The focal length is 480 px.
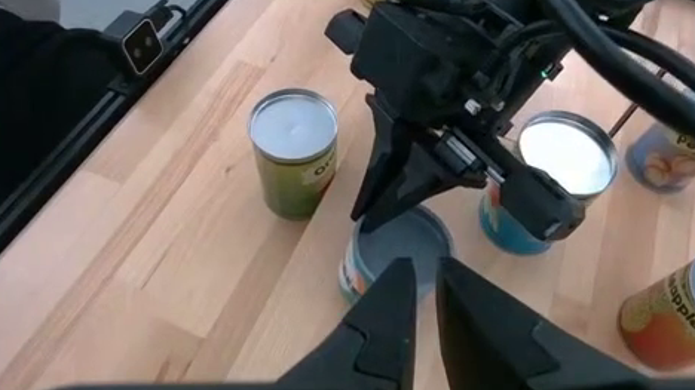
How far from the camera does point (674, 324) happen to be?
32.5 cm

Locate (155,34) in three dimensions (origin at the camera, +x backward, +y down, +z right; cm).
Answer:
(-49.5, -16.0, -19.1)

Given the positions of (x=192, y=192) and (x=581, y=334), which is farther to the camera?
(x=192, y=192)

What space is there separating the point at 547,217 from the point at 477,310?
158 millimetres

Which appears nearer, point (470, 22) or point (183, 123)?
point (470, 22)

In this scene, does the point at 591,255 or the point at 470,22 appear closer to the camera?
the point at 470,22

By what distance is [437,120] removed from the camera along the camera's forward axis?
0.26 meters

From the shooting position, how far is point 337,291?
0.36 metres

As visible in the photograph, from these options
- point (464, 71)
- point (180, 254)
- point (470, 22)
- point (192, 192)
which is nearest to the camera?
point (464, 71)

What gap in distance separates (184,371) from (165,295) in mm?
64

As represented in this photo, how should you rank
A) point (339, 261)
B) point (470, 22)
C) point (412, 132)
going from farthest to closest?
point (339, 261), point (412, 132), point (470, 22)

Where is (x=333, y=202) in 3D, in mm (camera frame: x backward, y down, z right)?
(-395, 6, -11)

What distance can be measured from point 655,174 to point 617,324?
6.25 inches

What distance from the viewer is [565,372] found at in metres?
0.06

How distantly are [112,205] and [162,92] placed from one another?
0.13 m

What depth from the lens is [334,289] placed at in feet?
1.18

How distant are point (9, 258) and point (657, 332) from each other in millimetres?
518

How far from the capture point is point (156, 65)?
512mm

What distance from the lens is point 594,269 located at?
419 mm

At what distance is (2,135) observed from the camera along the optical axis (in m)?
0.61

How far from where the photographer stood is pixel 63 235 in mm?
424

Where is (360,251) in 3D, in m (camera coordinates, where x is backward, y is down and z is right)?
(-0.306, 0.036, 0.008)

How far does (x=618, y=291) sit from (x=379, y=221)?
254 mm
